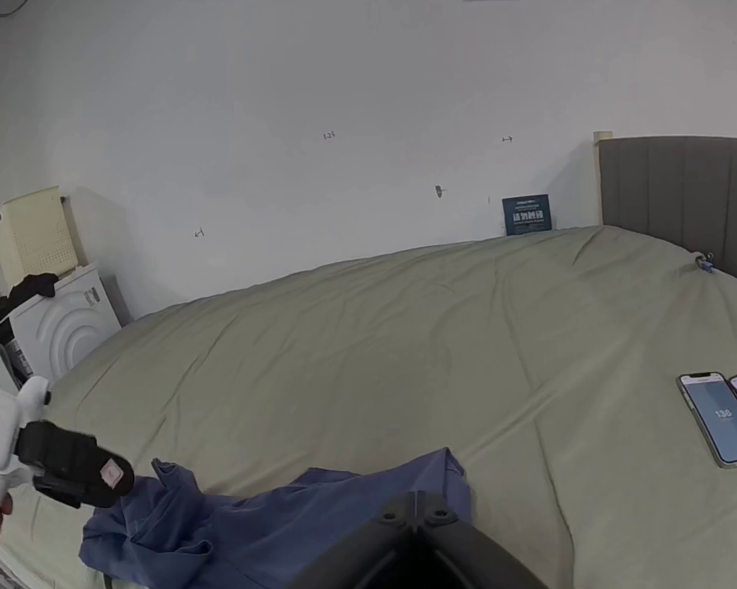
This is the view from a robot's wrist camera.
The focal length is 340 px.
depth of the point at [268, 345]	67.5 centimetres
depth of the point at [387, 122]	113.2 centimetres
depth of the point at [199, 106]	117.9 centimetres
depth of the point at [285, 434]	40.4 centimetres
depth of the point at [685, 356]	31.1 centimetres
